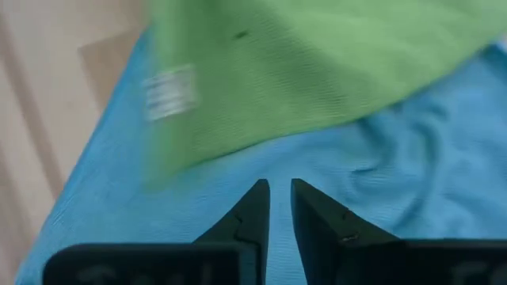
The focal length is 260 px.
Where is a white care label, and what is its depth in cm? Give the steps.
Location: (169, 87)
Edge pixels: (145, 99), (194, 86)
Span in the image = sqrt((194 - 145)**2 + (99 - 86)**2) = 51 px
True span ~ 3.3 cm
Depth = focal length * true span / span in the image = 260 * 3.3 / 51 = 16.8 cm
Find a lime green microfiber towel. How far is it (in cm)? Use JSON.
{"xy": [298, 64], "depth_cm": 17.5}
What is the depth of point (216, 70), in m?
0.17
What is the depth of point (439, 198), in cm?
17.9
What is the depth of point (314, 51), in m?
0.18
